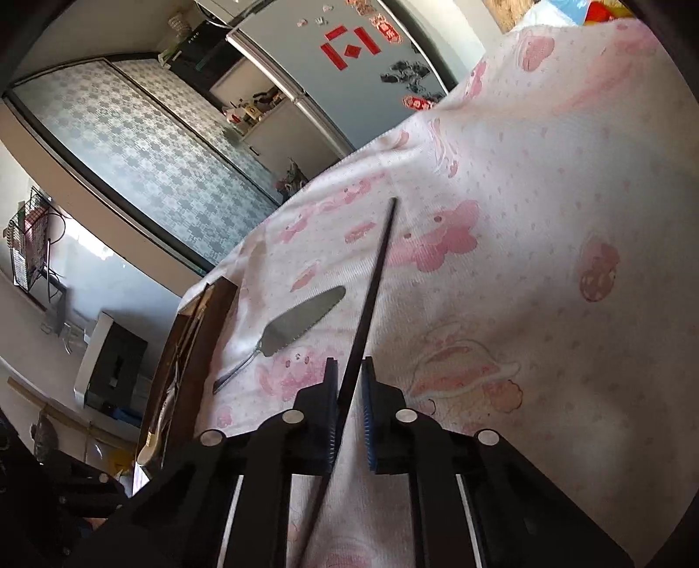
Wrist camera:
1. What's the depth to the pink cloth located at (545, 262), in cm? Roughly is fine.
The camera is 10 centimetres from the pink cloth located at (545, 262).
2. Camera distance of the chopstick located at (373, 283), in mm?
It's about 172 millimetres away.
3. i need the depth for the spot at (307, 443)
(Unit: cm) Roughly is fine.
Maybe 7 centimetres.
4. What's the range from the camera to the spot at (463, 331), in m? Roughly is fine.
I'd say 0.12 metres.
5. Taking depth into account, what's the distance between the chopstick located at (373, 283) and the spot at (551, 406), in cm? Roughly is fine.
I'd say 13 centimetres.
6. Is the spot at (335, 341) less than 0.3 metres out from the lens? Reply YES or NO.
YES
